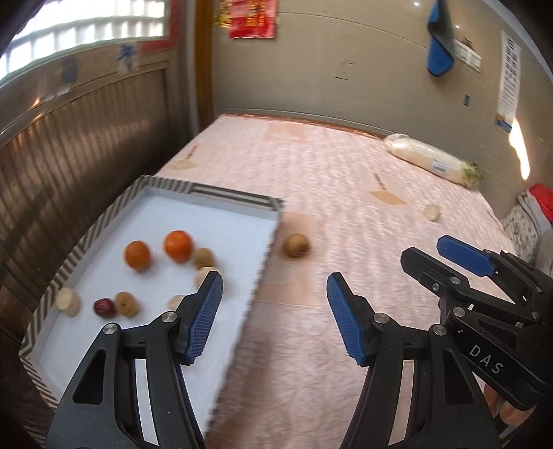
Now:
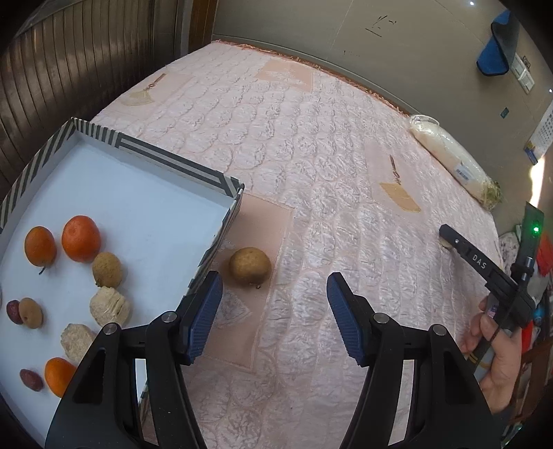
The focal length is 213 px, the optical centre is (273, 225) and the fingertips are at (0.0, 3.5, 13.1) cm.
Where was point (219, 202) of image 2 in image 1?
[268, 218]
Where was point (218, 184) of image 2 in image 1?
[268, 204]
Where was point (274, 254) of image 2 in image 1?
[309, 238]
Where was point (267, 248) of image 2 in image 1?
[304, 234]
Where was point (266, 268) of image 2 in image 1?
[306, 241]
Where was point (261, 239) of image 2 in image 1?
[299, 231]
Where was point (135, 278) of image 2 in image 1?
[224, 265]
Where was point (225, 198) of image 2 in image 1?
[272, 213]
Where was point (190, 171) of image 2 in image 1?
[249, 200]
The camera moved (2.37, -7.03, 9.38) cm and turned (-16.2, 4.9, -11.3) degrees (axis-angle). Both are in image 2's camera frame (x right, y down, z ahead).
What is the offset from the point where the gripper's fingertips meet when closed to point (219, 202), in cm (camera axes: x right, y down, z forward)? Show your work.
Same point in image 1: (268, 218)
Lens distortion: small
Corrected for the turn = (268, 218) rotated by (16.2, -4.9, 11.3) degrees = (257, 153)
Parallax in y = 153 - 202 = -49 px
Pixels from centre = 153 - 225 = -72 px
Depth = (focal length * move down - pixels from centre * move ahead) / parallax = (213 * (-7.03) - (-72) * 9.38) / (-49) = (-1497.39 - (-675.36)) / (-49) = -822.03 / (-49) = 16.8 cm
Right of the camera: about -4.4 cm
Down from the camera: about -1.9 cm
From the fingertips = (right, down, depth) - fingertips = (-4.4, -1.9, 16.8) - (0.0, 3.5, 13.1) = (-4.4, -5.4, 3.7) cm
Between the fingers? no
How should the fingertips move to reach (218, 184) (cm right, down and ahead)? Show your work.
Same point in image 1: (268, 204)
Lens distortion: small
Corrected for the turn = (268, 204) rotated by (16.2, -4.9, 11.3) degrees = (259, 137)
Parallax in y = 137 - 184 = -47 px
Pixels from centre = 137 - 225 = -88 px
Depth = (focal length * move down - pixels from centre * move ahead) / parallax = (213 * (-7.03) - (-88) * 9.38) / (-47) = (-1497.39 - (-825.44)) / (-47) = -671.95 / (-47) = 14.3 cm
Right of the camera: about -3.9 cm
Down from the camera: about -2.9 cm
From the fingertips = (right, down, depth) - fingertips = (-3.9, -2.9, 14.3) - (0.0, 3.5, 13.1) = (-3.9, -6.4, 1.2) cm
Between the fingers? no
